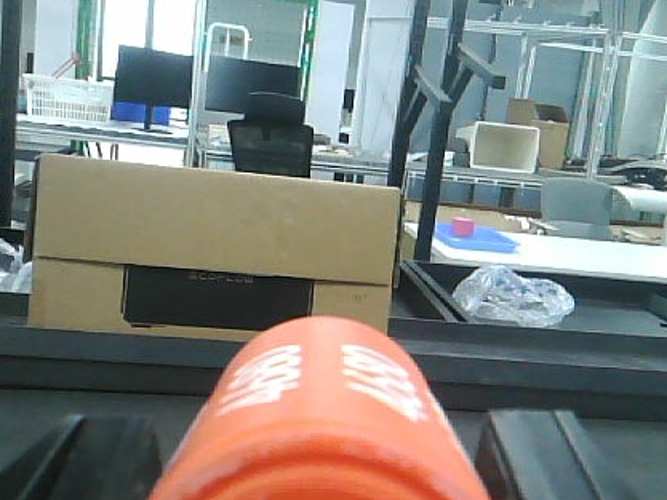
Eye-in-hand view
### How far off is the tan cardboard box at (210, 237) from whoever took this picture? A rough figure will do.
38 inches.

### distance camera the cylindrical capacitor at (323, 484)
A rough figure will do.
3 inches.

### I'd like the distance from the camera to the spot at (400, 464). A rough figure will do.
3 inches.

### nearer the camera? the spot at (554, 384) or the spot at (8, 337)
The spot at (8, 337).

